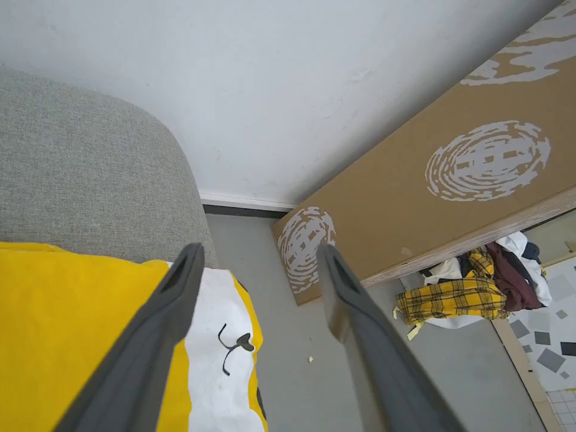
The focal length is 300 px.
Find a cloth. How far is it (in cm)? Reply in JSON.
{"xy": [469, 296], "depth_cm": 81.8}
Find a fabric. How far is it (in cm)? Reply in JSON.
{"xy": [21, 153], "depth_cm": 22.3}
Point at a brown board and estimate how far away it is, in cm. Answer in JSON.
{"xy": [530, 135], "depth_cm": 42.3}
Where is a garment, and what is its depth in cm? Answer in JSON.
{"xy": [533, 267], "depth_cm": 83.7}
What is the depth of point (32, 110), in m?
0.251
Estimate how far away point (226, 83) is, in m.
0.466
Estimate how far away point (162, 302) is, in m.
0.079
